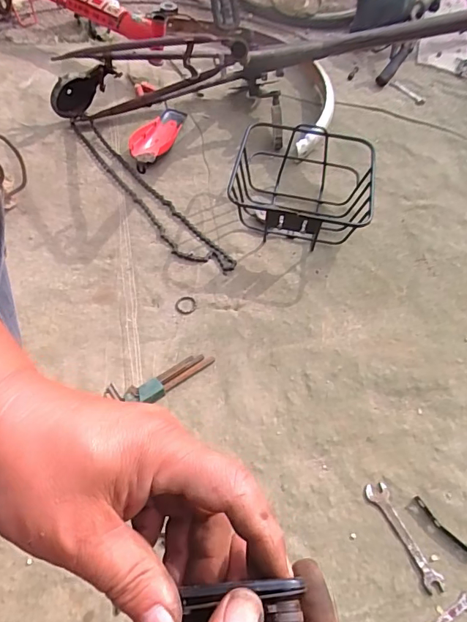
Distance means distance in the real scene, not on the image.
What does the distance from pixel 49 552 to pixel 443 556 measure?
2.018ft

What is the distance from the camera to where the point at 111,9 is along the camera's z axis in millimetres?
1101

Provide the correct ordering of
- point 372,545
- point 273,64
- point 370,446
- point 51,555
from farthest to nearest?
point 273,64
point 370,446
point 372,545
point 51,555

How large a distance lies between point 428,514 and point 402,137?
792 millimetres

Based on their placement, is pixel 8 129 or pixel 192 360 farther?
pixel 8 129

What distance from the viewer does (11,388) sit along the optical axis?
0.20 m

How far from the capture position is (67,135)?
3.376 feet

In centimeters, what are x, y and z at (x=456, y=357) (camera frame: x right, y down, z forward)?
(38.1, 7.9, 76.8)

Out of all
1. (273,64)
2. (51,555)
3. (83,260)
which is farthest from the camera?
(273,64)

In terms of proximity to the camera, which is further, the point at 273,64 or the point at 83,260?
the point at 273,64

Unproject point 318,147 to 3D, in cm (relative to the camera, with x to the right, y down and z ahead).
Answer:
(17.9, -34.6, 94.9)

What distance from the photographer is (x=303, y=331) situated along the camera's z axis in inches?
30.81

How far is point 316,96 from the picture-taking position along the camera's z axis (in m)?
1.07

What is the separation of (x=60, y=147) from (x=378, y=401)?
86.1cm

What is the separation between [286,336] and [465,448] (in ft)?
1.07

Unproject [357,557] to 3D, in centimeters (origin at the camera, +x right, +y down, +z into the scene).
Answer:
(16.9, 33.6, 61.3)

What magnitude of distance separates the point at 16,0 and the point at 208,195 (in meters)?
0.96

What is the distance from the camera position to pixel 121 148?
103.4cm

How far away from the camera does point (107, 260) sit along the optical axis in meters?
0.85

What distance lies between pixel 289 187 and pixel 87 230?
0.42m

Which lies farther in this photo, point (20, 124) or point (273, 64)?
point (20, 124)

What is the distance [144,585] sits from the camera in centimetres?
18.7

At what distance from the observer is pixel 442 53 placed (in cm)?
115.6
